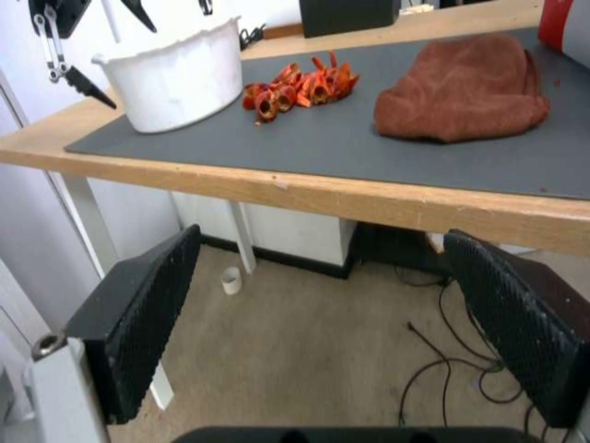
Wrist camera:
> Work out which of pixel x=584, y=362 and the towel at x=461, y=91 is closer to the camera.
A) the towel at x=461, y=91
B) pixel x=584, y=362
B
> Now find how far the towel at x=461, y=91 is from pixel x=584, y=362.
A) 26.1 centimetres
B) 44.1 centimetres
A
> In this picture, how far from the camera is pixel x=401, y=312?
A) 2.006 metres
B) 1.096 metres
B
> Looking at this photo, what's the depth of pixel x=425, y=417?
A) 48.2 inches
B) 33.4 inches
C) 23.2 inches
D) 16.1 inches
B
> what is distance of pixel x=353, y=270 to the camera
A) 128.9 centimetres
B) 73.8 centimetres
A
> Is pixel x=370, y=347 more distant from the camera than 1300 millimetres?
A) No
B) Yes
A
